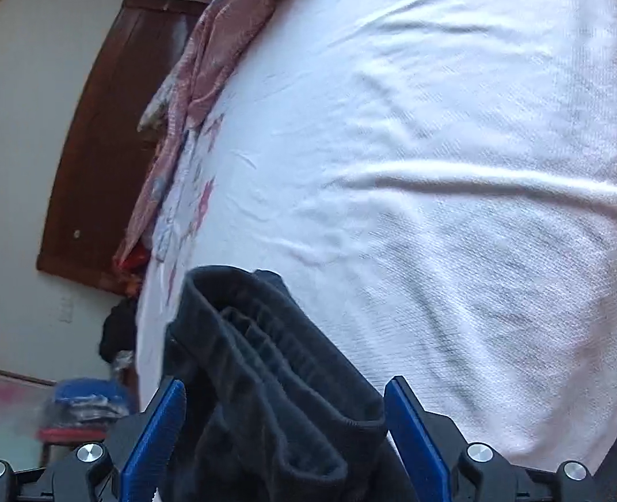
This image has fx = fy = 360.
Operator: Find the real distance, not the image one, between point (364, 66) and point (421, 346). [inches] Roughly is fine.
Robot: approx. 8 inches
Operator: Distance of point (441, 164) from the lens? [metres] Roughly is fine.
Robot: approx. 0.16 metres
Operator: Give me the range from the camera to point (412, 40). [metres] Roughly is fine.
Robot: approx. 0.20 metres
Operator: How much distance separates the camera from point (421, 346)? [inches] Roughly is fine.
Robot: approx. 6 inches
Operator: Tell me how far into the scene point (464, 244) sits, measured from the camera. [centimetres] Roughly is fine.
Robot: approx. 14 centimetres
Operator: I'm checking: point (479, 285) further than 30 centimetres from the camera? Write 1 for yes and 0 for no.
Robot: 0
